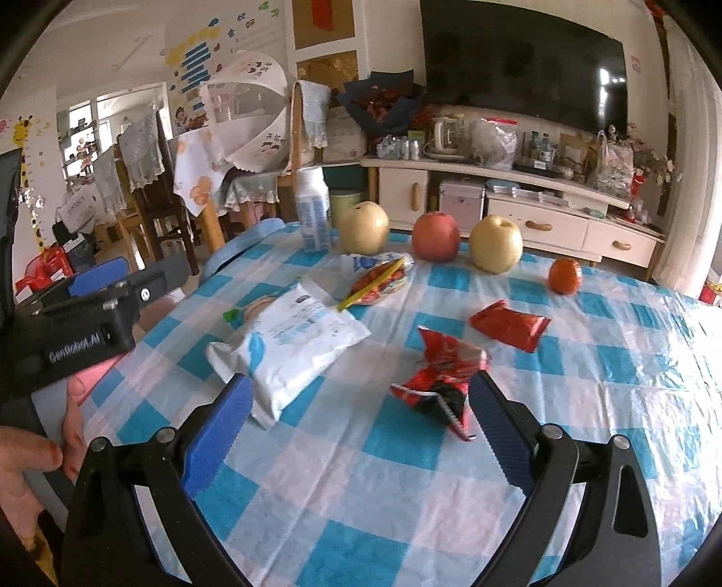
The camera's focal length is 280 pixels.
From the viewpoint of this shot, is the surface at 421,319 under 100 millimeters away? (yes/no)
No.
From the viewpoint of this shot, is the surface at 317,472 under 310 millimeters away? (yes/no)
Yes.
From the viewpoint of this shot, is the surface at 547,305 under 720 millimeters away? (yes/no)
Yes.
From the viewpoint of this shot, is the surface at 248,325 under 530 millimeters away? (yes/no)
Yes.
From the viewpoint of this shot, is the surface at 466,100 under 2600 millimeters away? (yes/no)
Yes.
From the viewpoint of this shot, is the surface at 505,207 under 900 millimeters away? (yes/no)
No.
